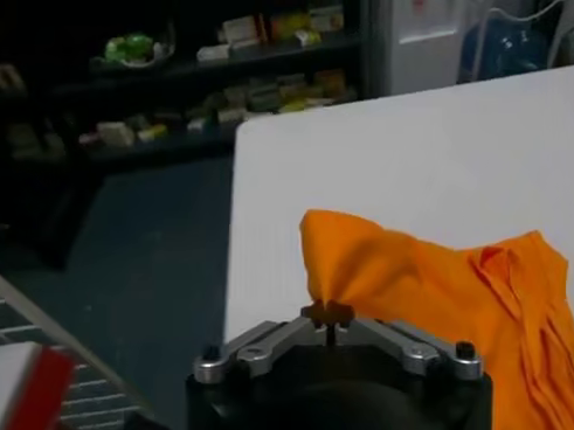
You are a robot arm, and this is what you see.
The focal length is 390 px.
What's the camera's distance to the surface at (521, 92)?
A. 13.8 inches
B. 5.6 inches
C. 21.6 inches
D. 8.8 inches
C
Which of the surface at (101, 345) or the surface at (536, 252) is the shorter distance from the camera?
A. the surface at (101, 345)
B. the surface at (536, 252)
B
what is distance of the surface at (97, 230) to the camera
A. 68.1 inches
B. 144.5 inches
A
